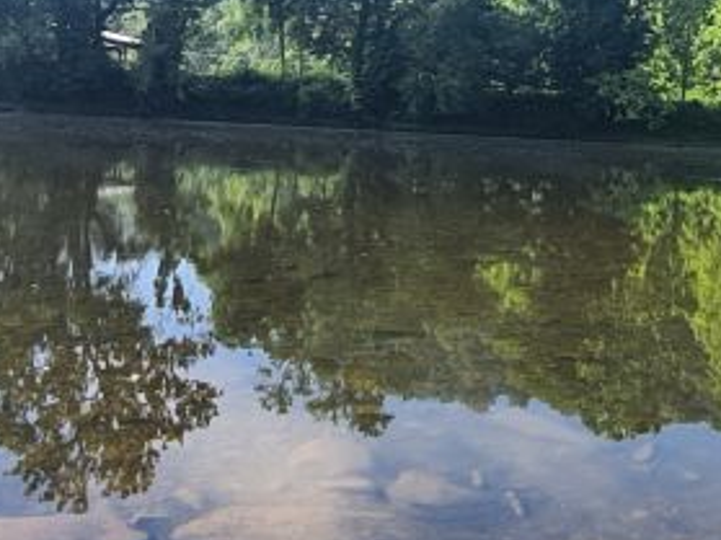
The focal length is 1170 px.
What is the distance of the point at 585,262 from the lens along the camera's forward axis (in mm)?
15567

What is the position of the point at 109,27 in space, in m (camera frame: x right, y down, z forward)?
(-12.10, -11.76, 56.25)

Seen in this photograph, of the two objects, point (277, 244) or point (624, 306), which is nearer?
point (624, 306)

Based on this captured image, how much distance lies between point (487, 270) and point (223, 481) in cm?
817

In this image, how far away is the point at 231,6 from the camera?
5804cm

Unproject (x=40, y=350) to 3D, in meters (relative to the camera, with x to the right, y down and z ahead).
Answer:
(-2.45, 0.60, 9.17)

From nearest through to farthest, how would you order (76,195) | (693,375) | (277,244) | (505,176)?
1. (693,375)
2. (277,244)
3. (76,195)
4. (505,176)

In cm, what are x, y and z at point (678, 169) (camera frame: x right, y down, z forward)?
(1093, -348, 3988)

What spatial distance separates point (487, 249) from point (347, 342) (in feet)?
21.0

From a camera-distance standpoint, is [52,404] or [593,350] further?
[593,350]

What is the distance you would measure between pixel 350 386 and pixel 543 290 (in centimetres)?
496

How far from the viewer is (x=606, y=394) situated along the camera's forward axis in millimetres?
8974

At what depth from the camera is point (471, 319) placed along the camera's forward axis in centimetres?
1139

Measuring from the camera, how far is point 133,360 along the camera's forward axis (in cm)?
914

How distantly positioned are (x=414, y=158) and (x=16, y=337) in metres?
28.2

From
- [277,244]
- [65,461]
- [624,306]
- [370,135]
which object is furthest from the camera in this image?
[370,135]

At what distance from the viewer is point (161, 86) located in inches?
2076

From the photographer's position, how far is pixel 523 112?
55997 mm

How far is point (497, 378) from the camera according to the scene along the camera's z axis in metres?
9.27

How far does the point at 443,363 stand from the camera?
9.56 m

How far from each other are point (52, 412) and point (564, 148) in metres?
44.3

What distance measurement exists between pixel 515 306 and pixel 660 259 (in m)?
4.76
